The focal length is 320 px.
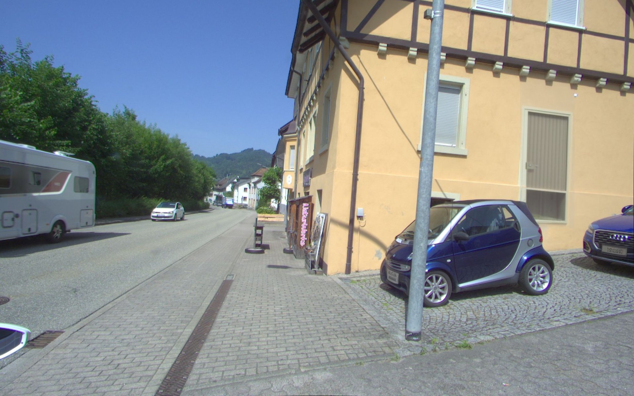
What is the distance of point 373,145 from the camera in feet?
24.9

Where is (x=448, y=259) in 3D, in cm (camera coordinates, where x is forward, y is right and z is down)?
(490, 198, 81)

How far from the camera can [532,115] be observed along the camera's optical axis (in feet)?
26.7

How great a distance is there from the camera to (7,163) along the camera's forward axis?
8.24m

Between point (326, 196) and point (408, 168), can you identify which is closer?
point (408, 168)

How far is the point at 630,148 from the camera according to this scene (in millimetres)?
8736

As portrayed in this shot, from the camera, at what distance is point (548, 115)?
8.28 metres

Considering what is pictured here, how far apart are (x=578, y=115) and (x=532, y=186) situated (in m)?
2.29

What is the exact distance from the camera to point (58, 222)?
1030 cm

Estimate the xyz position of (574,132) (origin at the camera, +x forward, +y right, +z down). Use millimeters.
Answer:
(8446, 6698, -1785)

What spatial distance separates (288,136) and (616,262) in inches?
615

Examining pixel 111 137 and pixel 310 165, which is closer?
pixel 310 165

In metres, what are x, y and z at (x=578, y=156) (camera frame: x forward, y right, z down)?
(8.47, 6.82, -1.19)

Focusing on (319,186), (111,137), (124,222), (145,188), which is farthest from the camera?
(145,188)

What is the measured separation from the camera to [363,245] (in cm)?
756

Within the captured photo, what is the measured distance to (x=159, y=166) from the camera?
36417 mm

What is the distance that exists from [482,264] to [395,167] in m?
3.25

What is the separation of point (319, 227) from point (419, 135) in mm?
3195

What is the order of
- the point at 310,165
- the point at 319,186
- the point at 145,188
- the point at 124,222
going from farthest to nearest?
the point at 145,188 → the point at 124,222 → the point at 310,165 → the point at 319,186

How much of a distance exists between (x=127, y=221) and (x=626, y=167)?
24973 mm

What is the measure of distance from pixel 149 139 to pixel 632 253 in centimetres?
4181

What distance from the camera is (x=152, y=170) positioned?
120 feet

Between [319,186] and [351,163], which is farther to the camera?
[319,186]
